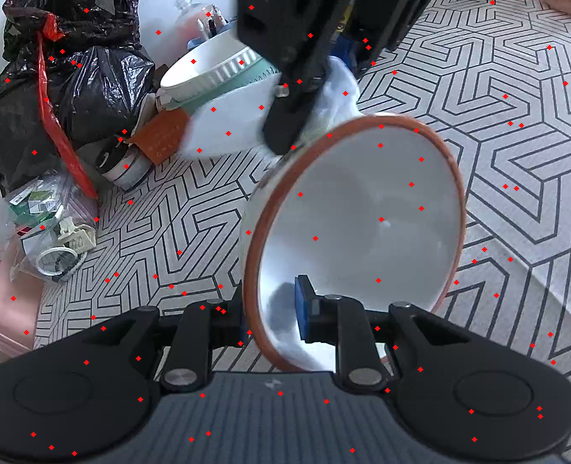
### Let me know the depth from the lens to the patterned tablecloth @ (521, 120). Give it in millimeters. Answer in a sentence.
The camera is 183 millimetres from the patterned tablecloth @ (521, 120).

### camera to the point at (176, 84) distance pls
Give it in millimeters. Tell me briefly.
Looks like 268 millimetres.

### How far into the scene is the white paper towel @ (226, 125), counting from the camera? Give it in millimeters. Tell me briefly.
Approximately 150 millimetres.

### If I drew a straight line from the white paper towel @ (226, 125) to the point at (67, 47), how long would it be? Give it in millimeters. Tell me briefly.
Estimated: 390 millimetres.

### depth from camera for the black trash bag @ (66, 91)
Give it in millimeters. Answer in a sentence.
It's 307 millimetres away.

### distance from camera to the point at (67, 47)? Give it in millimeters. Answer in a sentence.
The depth is 314 millimetres.

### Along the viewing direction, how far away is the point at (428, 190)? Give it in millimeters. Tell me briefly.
Somewhere near 129 millimetres.

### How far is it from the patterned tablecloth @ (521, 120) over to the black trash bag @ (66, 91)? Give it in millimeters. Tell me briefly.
Around 500 millimetres, point to point.

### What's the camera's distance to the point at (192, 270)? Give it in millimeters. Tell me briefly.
262 millimetres or so.

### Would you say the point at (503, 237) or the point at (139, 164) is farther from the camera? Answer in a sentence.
The farther one is the point at (139, 164).

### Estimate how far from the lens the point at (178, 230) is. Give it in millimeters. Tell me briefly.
307 millimetres from the camera.

